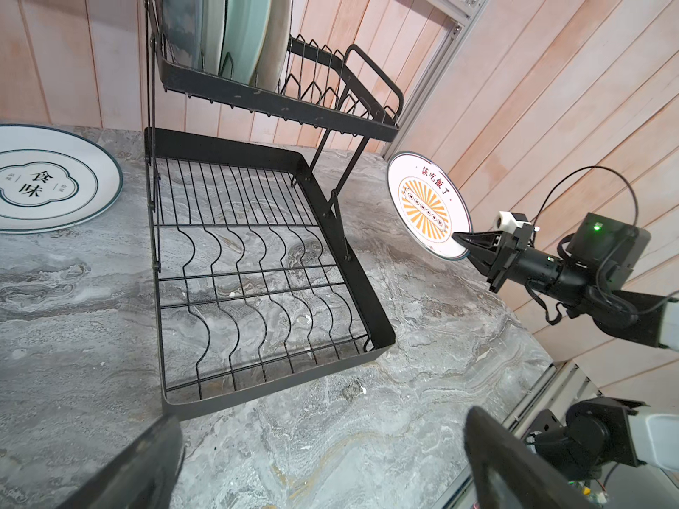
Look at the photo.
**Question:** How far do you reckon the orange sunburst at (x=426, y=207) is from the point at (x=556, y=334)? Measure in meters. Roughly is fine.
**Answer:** 0.49 m.

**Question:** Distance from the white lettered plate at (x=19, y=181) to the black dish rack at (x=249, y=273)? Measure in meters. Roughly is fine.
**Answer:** 0.33 m.

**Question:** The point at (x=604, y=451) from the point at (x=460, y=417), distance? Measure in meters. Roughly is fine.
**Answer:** 0.16 m.

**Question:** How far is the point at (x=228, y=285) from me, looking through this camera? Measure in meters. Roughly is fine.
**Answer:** 0.41 m.

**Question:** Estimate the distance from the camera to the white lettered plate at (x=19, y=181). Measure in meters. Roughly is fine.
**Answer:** 0.36 m.

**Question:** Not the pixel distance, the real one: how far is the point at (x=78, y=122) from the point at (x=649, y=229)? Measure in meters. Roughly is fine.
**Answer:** 1.08 m.

